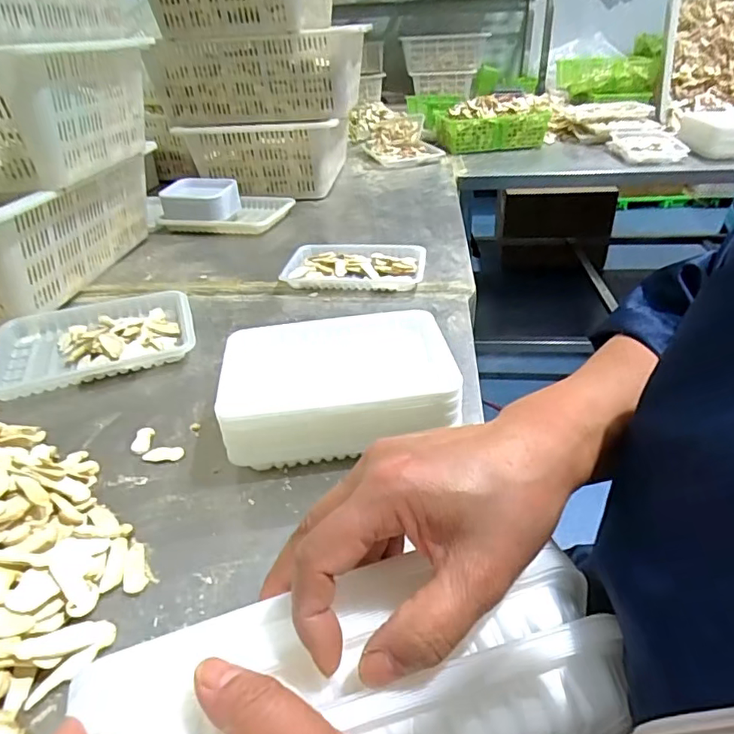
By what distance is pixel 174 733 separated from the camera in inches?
8.09

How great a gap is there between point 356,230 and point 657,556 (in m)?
1.090

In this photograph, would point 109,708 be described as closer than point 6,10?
Yes

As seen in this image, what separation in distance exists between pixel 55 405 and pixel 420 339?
46.7 centimetres

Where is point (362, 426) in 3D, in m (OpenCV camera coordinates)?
(-0.005, 0.056, 0.517)

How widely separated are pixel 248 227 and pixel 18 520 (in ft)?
2.791

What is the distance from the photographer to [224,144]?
138.1cm

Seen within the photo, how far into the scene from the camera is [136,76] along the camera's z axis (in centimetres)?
101.8

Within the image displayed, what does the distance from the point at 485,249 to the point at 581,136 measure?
995 mm

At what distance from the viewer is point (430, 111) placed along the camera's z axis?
1911 millimetres

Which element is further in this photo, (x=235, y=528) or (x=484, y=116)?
(x=484, y=116)

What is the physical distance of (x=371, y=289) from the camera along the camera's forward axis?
34.69 inches

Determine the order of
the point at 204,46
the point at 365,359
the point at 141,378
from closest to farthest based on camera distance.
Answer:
the point at 365,359 < the point at 141,378 < the point at 204,46

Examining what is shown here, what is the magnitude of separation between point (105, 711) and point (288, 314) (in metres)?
0.682

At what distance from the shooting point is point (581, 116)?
1872 mm

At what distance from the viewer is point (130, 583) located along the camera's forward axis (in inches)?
17.71

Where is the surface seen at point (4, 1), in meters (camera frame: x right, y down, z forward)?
(-0.509, -0.514, 0.761)

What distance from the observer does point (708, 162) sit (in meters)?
1.505

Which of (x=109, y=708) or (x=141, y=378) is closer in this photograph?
(x=109, y=708)

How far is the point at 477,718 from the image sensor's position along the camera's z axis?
0.210m

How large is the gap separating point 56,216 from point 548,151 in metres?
1.505

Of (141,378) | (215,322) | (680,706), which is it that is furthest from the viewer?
(215,322)

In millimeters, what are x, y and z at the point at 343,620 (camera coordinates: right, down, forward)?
(-10, 111, 238)
